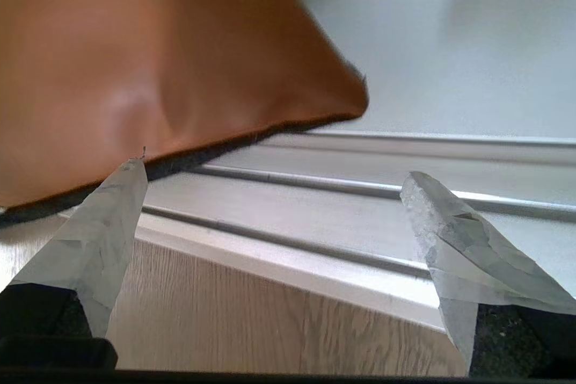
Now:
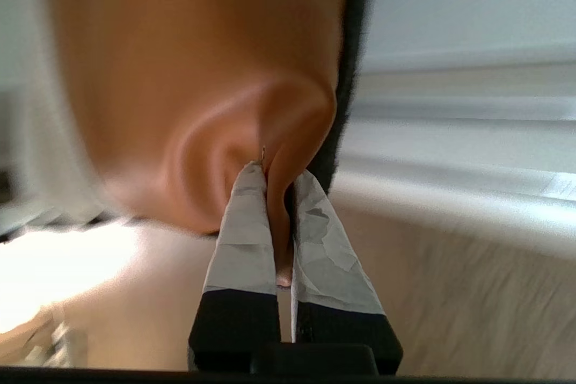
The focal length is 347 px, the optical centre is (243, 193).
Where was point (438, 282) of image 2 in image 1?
[327, 355]
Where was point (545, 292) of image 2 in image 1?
[419, 365]
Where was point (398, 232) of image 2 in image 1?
[288, 301]
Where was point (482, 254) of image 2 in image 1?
[365, 325]
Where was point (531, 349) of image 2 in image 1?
out of view
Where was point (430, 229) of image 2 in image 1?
[317, 297]
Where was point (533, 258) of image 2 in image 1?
[407, 329]
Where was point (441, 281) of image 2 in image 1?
[329, 353]
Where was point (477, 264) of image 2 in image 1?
[360, 335]
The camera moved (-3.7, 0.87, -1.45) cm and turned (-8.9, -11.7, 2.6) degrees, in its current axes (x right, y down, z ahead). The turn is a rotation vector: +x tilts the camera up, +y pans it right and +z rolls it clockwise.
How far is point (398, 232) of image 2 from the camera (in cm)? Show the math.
Match in image 1: (288, 301)
Lens distortion: small
With the camera's turn undone = (288, 301) rotated by (8.9, 11.7, -2.6) degrees = (364, 244)
Disparity in x = 364 - 398 = -34 px
Pixels from centre = 364 - 243 = 121 px
Depth = (focal length × move right - pixels from centre × move ahead) / disparity = (347 × (-3.7) - 121 × (-1.45)) / (-34) = (-1283.9 - (-175.45)) / (-34) = -1108.45 / (-34) = 32.6 cm
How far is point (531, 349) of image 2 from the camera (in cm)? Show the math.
Match in image 1: out of view, so can't triangulate
Depth by eye ≈ 26.7 cm
